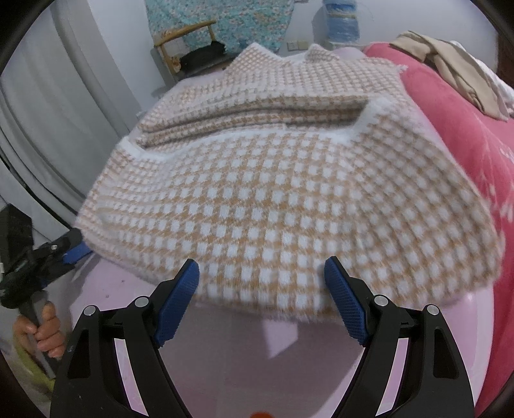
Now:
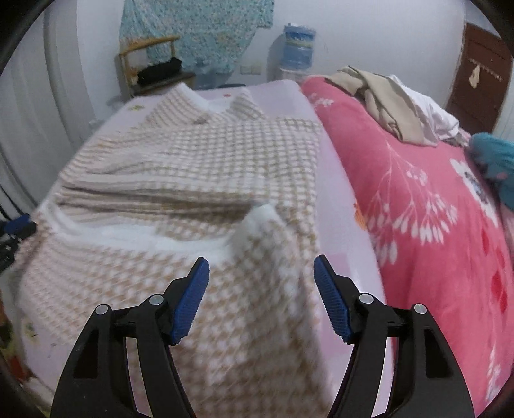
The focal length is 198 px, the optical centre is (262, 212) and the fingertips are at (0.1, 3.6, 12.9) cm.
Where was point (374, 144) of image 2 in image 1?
[465, 117]
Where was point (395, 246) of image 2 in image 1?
[503, 236]
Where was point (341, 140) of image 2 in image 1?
[431, 110]
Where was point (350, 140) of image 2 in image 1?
[439, 110]
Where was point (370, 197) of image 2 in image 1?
[475, 176]
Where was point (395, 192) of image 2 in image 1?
[497, 172]
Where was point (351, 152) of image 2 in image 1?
[445, 124]
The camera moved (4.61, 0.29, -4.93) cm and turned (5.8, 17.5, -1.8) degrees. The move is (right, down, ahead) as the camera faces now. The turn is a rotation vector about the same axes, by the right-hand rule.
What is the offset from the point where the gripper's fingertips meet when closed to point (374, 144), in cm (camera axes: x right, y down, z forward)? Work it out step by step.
Match in image 1: (465, 117)
Lens distortion: too large to triangulate
Depth ≈ 26.9 cm
Right of the camera ≈ 18.0 cm
Down from the camera ≈ -10.9 cm
From the fingertips = (right, down, depth) - fingertips = (18.0, -10.9, 26.9) - (0.1, 3.6, 12.9) = (17.9, -14.5, 14.0) cm
Between the fingers? no
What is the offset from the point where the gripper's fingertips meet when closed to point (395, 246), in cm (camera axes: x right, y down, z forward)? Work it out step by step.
Match in image 1: (503, 236)
Lens distortion: too large to triangulate
Depth ≈ 18.1 cm
Right of the camera ≈ 14.6 cm
Down from the camera ≈ 3.8 cm
From the fingertips = (right, down, depth) - fingertips = (14.6, 3.8, 18.1) - (0.1, 3.6, 12.9) = (14.5, 0.2, 5.2) cm
Between the fingers? no
